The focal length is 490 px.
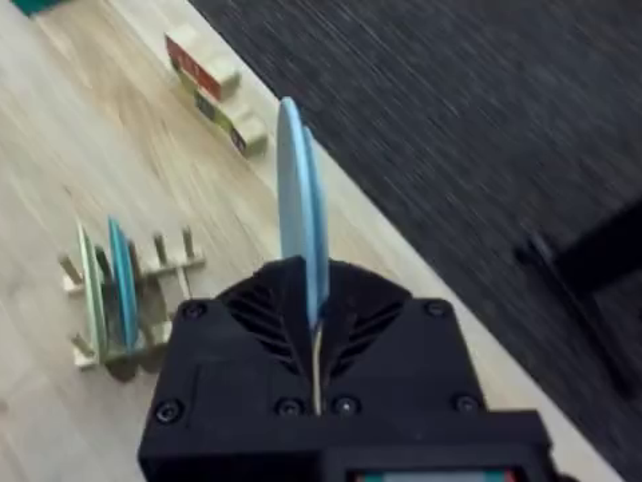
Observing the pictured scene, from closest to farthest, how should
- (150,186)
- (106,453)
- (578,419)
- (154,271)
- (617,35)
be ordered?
(106,453)
(154,271)
(150,186)
(578,419)
(617,35)

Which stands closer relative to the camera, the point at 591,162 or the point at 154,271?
the point at 154,271

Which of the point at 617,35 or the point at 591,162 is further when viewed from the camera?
the point at 617,35

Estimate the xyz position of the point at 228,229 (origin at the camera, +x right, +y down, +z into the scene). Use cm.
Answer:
(-9.7, -1.2, 51.1)

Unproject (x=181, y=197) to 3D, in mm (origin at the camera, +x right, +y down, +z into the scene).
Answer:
(-148, -46, 516)

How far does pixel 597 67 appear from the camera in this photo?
2180 mm

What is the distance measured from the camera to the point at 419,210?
1649 mm

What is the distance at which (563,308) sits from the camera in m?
1.592

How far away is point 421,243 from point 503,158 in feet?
1.702

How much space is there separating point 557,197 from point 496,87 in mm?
523

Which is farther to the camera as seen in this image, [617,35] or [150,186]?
[617,35]

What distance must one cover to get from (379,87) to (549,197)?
74.4 cm

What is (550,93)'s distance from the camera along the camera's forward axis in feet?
6.699

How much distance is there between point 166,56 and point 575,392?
1.464m

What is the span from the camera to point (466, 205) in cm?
169.7

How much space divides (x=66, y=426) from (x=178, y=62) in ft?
1.293

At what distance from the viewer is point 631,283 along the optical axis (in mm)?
1694

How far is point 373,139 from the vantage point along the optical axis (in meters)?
1.744

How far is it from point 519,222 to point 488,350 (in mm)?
1318

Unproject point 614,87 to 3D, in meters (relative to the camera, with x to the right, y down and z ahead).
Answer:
(1.279, -0.669, 2.143)

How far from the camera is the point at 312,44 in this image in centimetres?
189.9

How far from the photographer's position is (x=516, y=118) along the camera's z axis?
1.932 meters

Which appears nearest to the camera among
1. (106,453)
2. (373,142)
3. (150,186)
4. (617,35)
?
(106,453)
